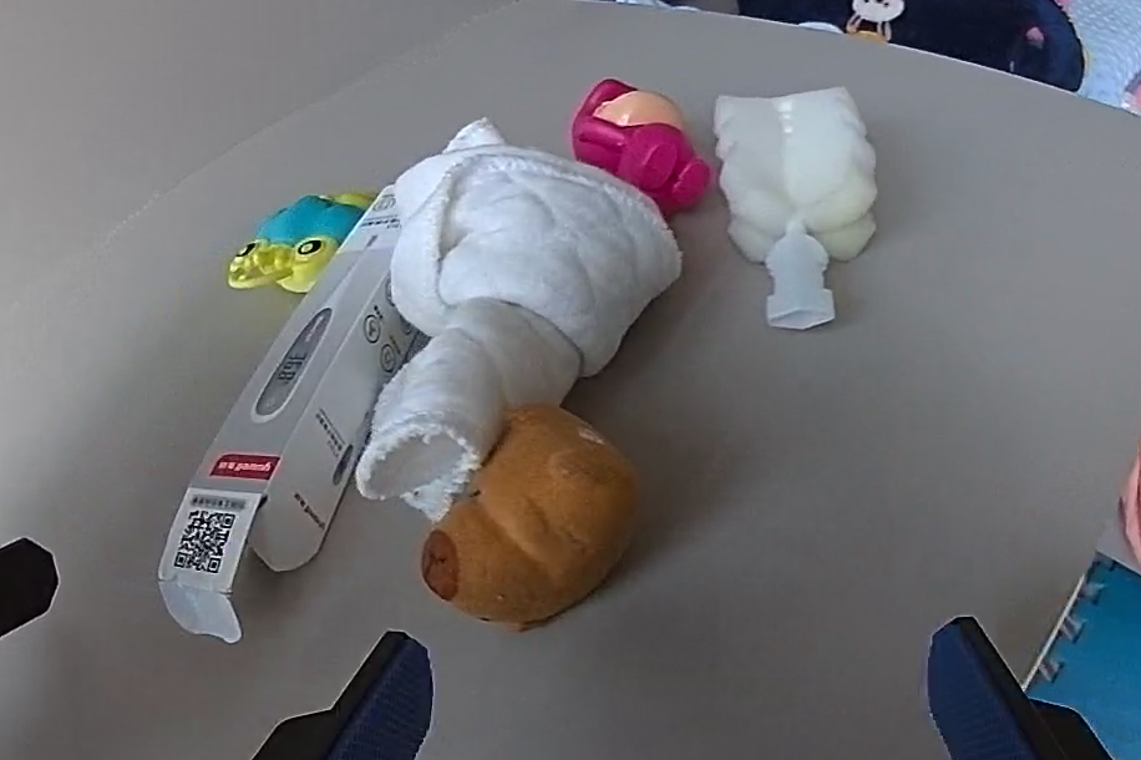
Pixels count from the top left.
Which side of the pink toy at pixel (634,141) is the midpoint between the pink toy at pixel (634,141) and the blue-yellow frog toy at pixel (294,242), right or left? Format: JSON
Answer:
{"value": "left"}
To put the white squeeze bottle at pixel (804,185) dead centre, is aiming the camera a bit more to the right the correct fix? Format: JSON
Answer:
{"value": "yes"}
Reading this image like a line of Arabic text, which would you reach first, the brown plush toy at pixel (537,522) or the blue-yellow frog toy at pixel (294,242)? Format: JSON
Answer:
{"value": "the brown plush toy"}
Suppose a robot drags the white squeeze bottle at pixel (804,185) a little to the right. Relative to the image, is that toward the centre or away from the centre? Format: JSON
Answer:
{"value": "away from the centre"}
